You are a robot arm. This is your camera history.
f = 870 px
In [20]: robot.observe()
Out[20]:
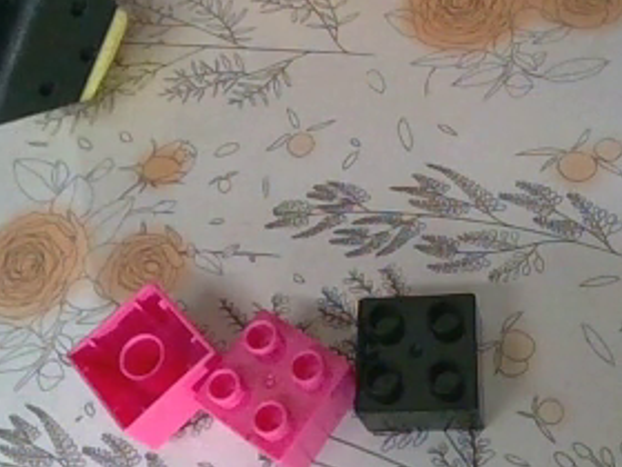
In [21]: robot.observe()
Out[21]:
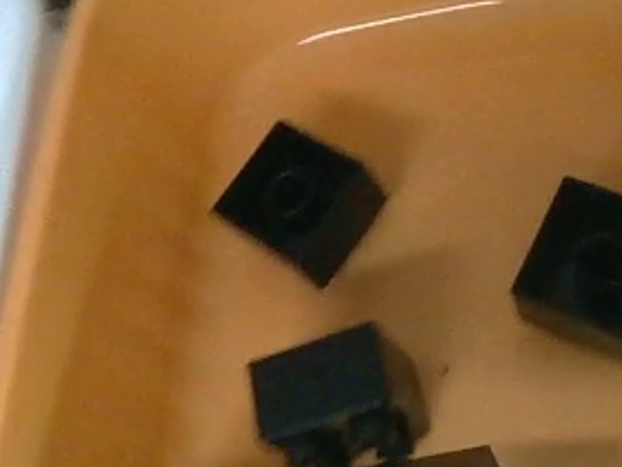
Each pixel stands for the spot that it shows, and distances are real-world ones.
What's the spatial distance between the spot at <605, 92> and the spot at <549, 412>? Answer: about 8.7 cm
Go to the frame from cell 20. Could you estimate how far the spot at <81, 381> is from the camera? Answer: about 26.9 cm
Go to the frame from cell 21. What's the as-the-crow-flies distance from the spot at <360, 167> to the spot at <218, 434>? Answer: about 7.8 cm
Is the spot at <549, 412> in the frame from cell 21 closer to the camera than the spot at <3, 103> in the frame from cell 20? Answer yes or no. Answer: yes
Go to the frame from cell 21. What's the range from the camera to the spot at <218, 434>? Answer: about 22.7 cm
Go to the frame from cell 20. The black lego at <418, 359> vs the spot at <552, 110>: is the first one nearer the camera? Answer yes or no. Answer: yes
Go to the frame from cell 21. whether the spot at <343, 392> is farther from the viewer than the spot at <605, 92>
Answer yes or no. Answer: no
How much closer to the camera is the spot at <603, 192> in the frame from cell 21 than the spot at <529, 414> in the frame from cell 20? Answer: 3.8 cm
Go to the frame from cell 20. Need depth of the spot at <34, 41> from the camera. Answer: about 26.7 cm
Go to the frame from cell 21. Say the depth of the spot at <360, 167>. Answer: about 21.7 cm
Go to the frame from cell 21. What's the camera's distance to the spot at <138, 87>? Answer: about 22.9 cm
